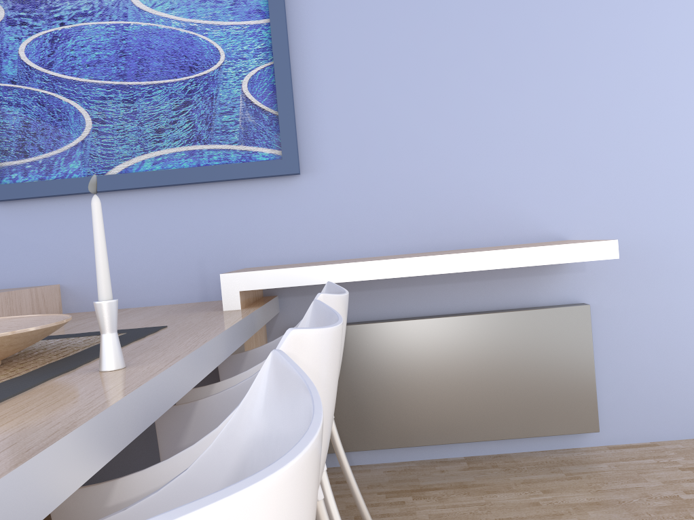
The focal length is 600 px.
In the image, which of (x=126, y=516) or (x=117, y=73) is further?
(x=117, y=73)

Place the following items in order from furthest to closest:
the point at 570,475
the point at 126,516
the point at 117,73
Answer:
the point at 117,73
the point at 570,475
the point at 126,516

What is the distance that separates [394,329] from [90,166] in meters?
1.35

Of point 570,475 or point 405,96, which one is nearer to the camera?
point 570,475

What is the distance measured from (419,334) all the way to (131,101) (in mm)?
1450

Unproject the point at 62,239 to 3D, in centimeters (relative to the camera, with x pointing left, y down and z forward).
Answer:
(115, -8, 245)

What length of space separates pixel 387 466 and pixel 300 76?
1.60 metres

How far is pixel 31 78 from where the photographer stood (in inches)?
92.9

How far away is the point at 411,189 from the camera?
2.41m

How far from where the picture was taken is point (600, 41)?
2378 mm

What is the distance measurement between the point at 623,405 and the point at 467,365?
670 mm

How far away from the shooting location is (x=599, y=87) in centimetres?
238

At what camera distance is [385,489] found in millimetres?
2186

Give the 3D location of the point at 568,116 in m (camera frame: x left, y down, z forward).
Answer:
(-0.88, -0.57, 2.39)

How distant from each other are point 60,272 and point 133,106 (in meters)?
0.74

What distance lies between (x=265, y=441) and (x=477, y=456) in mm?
1959

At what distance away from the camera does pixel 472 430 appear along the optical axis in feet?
7.72

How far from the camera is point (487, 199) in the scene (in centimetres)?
241

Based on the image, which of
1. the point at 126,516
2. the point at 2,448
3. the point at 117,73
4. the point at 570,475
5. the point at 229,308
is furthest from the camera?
the point at 117,73

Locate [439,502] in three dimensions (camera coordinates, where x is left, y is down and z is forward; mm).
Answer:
(-312, 824, 2041)

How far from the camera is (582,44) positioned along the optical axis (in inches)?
93.7

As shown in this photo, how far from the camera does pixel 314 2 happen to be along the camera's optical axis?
7.86 feet

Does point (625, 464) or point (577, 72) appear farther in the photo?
point (577, 72)
